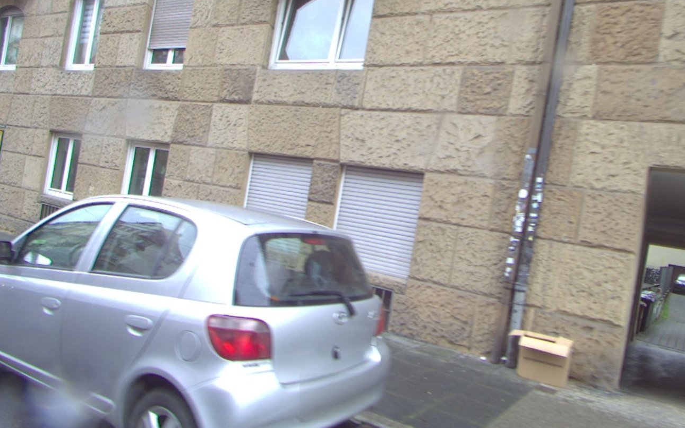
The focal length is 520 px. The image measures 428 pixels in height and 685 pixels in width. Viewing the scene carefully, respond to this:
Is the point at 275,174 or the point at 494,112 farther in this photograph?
the point at 275,174

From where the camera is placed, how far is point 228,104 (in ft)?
30.3

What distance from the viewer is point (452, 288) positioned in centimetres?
651

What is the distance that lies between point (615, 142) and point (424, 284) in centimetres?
280

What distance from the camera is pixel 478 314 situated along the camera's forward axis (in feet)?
20.6

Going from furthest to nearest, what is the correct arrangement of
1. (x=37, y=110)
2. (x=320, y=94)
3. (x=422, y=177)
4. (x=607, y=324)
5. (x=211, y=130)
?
(x=37, y=110)
(x=211, y=130)
(x=320, y=94)
(x=422, y=177)
(x=607, y=324)

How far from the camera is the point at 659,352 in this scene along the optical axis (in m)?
12.3

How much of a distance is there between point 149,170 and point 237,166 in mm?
2586

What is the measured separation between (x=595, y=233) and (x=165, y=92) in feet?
26.3

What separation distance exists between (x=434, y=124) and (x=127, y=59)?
7.16m

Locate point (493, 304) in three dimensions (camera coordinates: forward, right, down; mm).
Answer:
(6194, 1833, 1056)

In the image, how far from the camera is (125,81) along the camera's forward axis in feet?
36.0

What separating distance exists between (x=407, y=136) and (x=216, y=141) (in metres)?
3.75

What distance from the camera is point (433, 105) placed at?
22.8 feet

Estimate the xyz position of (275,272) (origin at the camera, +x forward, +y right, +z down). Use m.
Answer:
(3.22, -0.40, 0.34)

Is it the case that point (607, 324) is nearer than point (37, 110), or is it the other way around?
point (607, 324)

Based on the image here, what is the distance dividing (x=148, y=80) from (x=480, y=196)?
720 centimetres

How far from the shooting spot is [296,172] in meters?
8.40

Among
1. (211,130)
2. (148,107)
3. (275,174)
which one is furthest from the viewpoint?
(148,107)

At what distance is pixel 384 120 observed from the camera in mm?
7347

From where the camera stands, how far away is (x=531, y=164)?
5.98 m

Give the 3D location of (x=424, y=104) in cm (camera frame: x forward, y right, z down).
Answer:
(703, 111, -141)

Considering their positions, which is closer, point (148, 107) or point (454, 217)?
point (454, 217)
